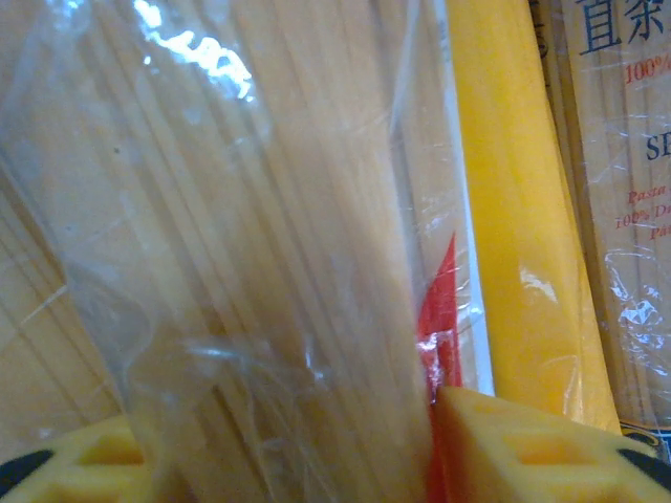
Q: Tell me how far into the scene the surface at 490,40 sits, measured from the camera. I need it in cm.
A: 8.0 centimetres
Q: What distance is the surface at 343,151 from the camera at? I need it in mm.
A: 67 millimetres
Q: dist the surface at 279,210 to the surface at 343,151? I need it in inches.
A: 0.6 inches
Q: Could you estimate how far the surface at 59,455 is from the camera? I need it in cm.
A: 6.1 centimetres
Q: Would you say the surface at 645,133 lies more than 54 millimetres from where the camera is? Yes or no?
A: Yes
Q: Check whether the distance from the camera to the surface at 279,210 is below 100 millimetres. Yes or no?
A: Yes
